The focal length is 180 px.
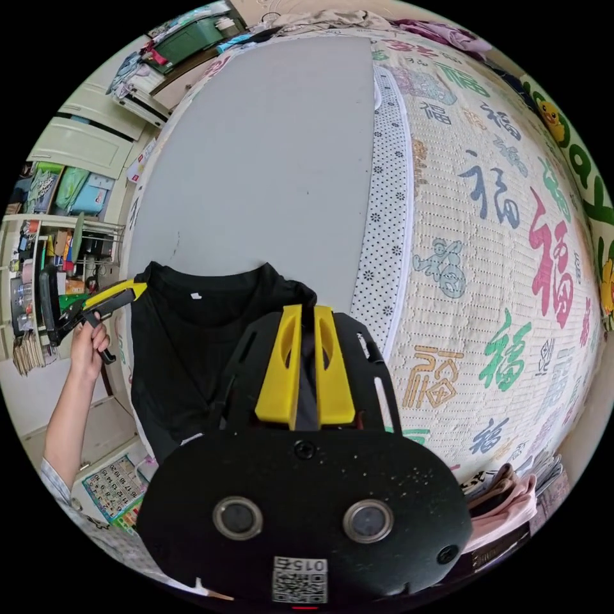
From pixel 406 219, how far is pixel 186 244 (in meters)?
0.371

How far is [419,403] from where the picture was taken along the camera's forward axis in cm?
23.8

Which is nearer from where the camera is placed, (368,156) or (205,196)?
(368,156)

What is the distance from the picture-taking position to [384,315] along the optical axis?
23.0cm

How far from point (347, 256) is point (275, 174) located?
0.179 meters

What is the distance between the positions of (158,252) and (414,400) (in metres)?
0.567

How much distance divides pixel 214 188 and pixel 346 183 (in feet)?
0.777

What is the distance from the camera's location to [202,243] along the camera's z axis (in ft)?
0.893

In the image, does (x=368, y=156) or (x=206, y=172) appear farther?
(x=206, y=172)

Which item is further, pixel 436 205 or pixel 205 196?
pixel 205 196

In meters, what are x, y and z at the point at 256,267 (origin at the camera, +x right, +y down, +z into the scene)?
(-0.079, -0.069, 0.259)

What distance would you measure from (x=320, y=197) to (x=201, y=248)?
21.8cm

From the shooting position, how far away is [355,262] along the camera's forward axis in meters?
0.229

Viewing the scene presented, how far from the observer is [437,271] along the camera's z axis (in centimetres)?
21.1

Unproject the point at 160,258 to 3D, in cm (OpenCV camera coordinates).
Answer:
(-32.0, -11.8, 29.7)

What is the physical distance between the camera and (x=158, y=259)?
0.299m

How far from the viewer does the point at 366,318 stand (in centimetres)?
23.5

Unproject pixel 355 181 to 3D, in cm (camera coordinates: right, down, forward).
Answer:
(6.6, -18.7, 21.3)

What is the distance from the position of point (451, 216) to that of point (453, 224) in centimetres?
1.3

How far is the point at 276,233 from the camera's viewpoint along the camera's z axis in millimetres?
245

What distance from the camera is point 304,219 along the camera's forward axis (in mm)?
235
